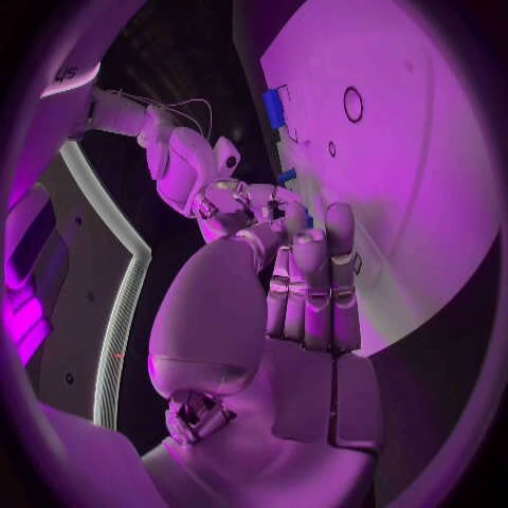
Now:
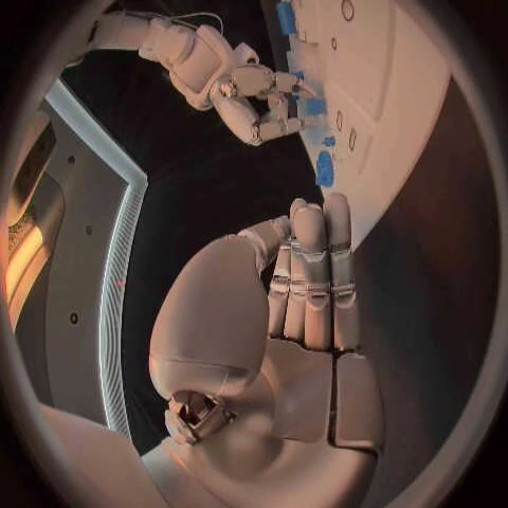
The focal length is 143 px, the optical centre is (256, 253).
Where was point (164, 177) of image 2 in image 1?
[167, 254]
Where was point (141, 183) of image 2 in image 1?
[145, 256]
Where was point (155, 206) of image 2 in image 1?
[157, 282]
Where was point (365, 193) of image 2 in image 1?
[372, 318]
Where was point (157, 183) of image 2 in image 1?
[160, 259]
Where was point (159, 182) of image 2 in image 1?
[162, 258]
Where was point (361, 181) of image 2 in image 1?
[367, 306]
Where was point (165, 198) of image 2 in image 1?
[168, 276]
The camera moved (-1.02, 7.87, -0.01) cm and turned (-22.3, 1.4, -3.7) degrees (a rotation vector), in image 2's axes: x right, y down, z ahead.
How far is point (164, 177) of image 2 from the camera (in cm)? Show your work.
Match in image 1: (167, 254)
Lens distortion: too large to triangulate
Depth by eye ≈ 147.5 cm
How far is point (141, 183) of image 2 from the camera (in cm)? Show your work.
Match in image 1: (145, 256)
Lens distortion: too large to triangulate
Depth by eye ≈ 156.4 cm
